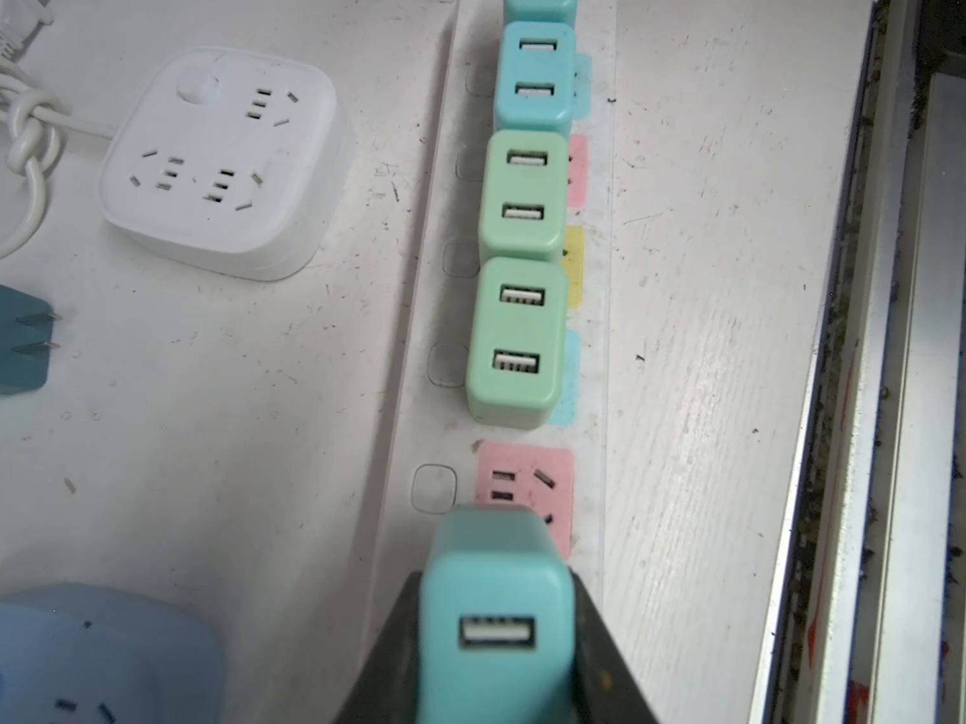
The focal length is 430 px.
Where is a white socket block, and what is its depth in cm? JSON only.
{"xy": [226, 163], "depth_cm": 19.1}
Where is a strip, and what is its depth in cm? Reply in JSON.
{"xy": [433, 317], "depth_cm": 16.8}
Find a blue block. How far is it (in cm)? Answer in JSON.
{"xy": [60, 662], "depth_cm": 14.3}
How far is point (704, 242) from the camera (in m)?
0.206
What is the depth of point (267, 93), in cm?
20.1
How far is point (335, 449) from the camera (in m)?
0.187
